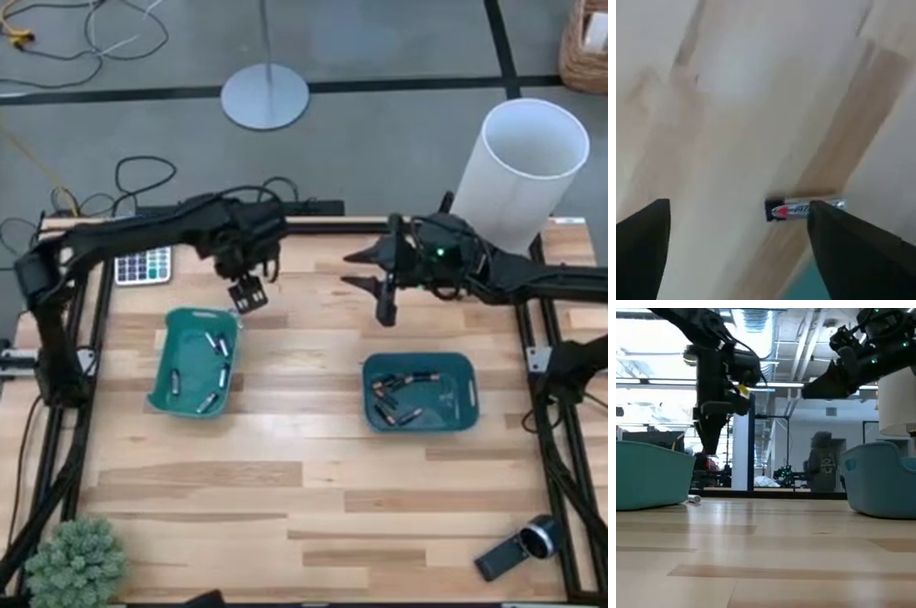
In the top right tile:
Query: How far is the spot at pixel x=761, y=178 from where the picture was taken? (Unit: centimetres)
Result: Looks like 21.1 centimetres.
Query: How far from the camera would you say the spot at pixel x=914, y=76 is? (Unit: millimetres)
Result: The camera is 200 millimetres from the spot at pixel x=914, y=76.
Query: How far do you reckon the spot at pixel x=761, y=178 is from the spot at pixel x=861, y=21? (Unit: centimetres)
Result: ~11.1 centimetres
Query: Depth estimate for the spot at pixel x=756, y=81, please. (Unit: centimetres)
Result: 19.7 centimetres or so.
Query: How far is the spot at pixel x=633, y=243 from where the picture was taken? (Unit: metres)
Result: The depth is 0.066 metres.
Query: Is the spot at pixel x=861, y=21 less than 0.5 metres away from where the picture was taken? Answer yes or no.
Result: Yes
